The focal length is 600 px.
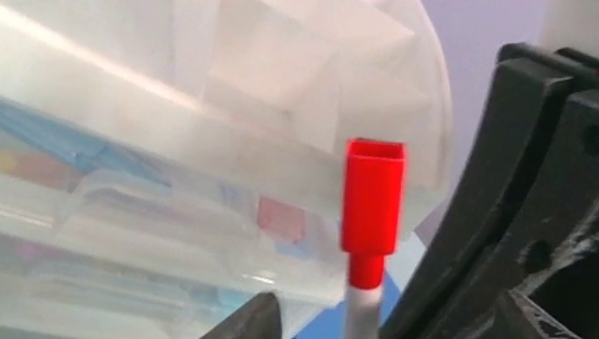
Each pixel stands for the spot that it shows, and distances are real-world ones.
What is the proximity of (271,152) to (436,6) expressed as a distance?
0.563 meters

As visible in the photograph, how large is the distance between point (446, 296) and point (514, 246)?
0.96 inches

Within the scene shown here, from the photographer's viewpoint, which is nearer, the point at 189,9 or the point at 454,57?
the point at 189,9

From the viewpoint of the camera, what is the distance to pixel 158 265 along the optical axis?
11.71 inches

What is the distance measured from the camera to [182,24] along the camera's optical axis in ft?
0.962

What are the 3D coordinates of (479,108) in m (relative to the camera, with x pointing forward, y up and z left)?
(0.724, 0.076, -0.222)

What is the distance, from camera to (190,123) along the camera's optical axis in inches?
9.70

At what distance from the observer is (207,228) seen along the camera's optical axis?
0.997ft

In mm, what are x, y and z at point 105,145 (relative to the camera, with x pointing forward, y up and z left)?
(270, 9, 80)

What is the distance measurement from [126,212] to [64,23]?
3.25 inches

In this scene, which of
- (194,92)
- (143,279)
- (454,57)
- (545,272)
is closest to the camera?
(545,272)

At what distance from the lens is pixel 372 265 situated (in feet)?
0.446

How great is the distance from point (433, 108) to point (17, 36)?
195 millimetres

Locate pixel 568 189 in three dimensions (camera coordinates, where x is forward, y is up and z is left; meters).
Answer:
(0.142, -0.005, -0.067)

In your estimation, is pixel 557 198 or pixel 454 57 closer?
pixel 557 198

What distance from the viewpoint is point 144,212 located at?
0.289 metres

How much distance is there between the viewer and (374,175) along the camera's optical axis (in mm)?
126

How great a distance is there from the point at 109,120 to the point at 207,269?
102 mm

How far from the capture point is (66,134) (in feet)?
0.877

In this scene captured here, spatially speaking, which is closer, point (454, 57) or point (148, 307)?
point (148, 307)

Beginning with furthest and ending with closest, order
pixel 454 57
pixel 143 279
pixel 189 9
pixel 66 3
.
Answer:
pixel 454 57, pixel 143 279, pixel 189 9, pixel 66 3

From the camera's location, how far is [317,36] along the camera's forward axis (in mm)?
298
